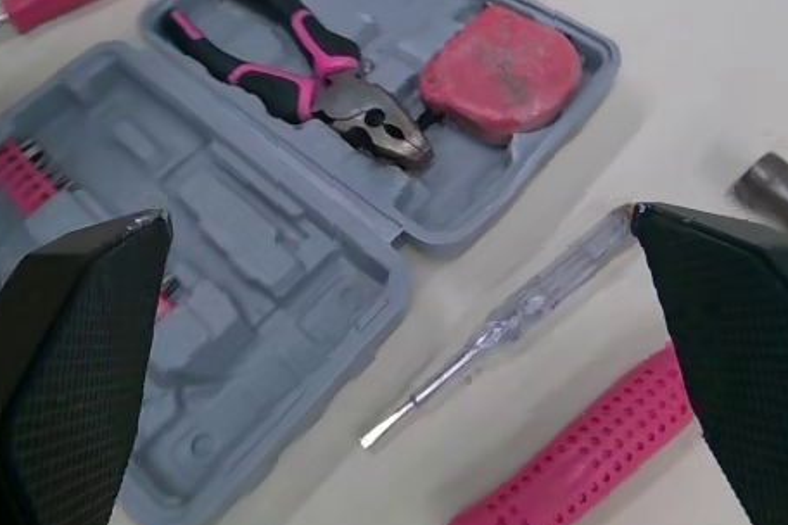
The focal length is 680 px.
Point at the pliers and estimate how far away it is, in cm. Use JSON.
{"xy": [358, 107], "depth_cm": 28.2}
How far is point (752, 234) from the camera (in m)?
0.080
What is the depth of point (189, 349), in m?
0.237
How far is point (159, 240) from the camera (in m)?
0.098
